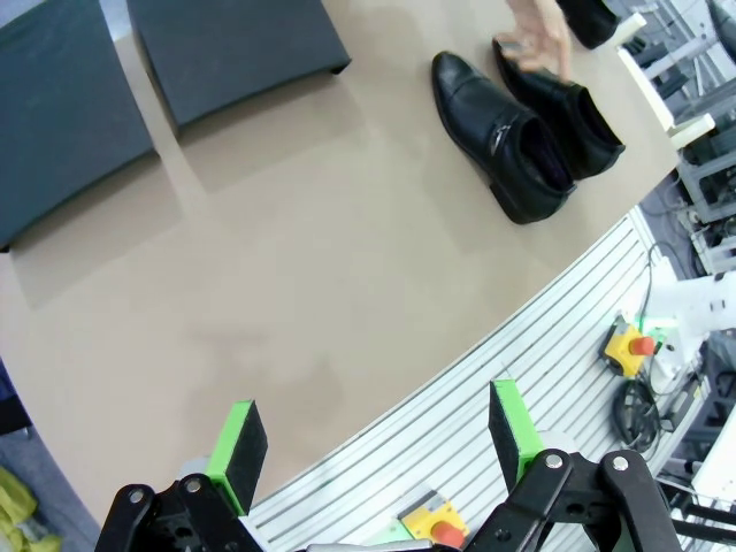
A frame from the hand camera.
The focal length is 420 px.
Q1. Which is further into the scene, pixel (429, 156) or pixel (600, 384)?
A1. pixel (600, 384)

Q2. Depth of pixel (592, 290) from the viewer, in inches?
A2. 29 inches

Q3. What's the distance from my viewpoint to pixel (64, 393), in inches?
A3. 14 inches

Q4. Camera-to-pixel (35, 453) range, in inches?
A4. 38 inches

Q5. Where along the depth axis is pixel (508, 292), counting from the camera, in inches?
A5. 21 inches

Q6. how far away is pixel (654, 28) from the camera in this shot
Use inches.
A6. 95 inches

